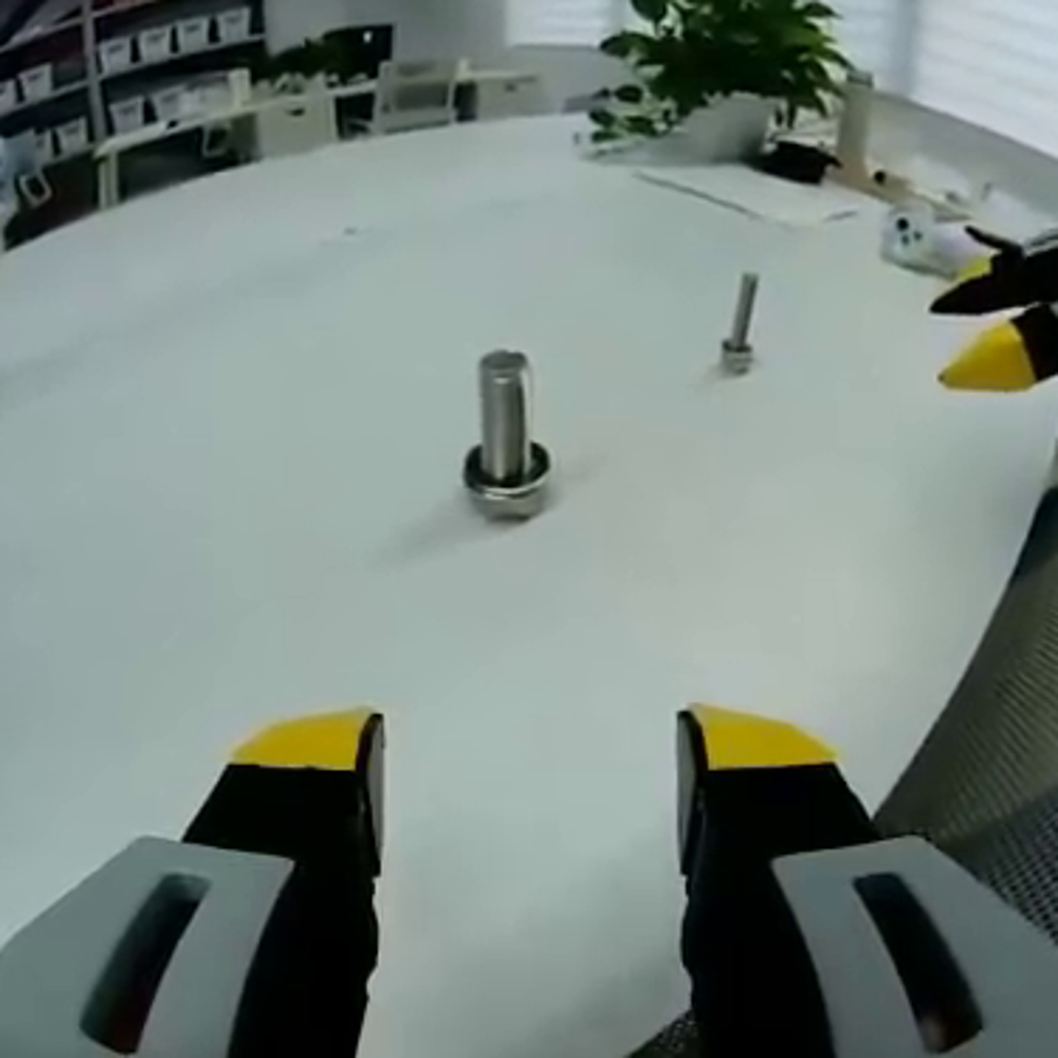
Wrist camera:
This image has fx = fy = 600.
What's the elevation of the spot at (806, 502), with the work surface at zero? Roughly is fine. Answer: 0 cm.
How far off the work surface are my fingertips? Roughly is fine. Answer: 6 cm.
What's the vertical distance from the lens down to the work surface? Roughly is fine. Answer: 18 cm.
